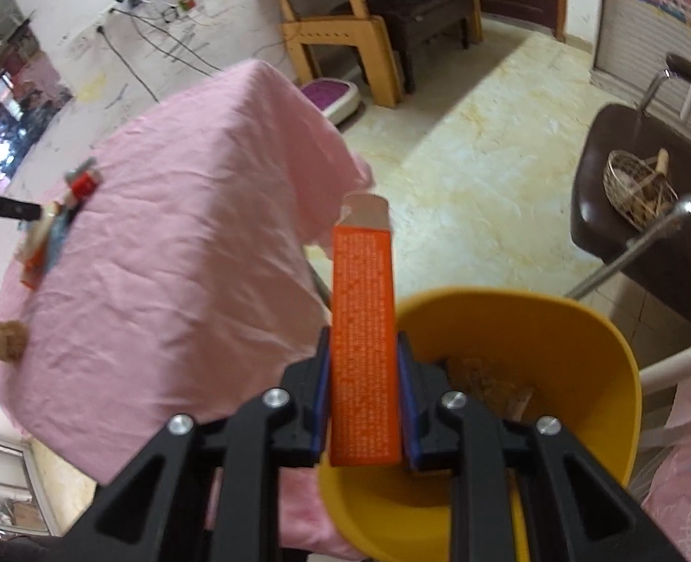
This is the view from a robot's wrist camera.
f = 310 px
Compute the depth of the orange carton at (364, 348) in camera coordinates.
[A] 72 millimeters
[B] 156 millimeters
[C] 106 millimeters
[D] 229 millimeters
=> [C] 106 millimeters
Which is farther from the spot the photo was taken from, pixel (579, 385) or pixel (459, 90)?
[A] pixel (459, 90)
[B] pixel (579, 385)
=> [A] pixel (459, 90)
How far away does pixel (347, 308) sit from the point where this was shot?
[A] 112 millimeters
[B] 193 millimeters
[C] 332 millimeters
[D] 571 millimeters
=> [A] 112 millimeters
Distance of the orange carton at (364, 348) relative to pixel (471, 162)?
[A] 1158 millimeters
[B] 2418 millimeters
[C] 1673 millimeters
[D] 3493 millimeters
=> [A] 1158 millimeters
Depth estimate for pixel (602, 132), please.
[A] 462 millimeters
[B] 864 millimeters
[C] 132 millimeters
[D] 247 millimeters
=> [A] 462 millimeters
